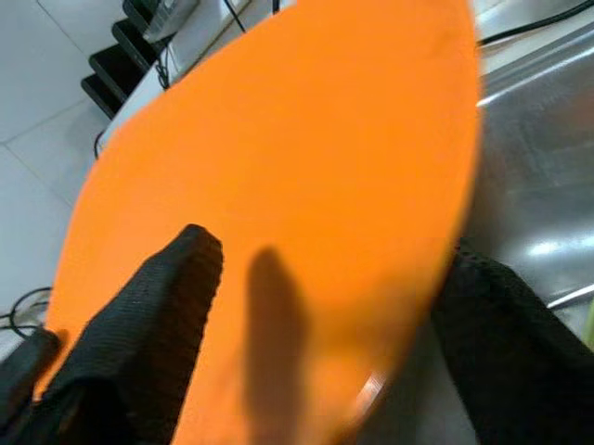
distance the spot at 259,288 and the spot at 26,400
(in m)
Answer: They're about 0.148 m apart.
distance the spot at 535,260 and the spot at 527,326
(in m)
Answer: They're about 0.333 m apart.
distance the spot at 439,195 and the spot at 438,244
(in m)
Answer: They're about 0.012 m apart.
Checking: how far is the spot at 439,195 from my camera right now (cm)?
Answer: 8.7 cm, roughly.
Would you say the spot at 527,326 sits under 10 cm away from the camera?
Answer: Yes
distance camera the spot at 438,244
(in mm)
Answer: 83 mm.
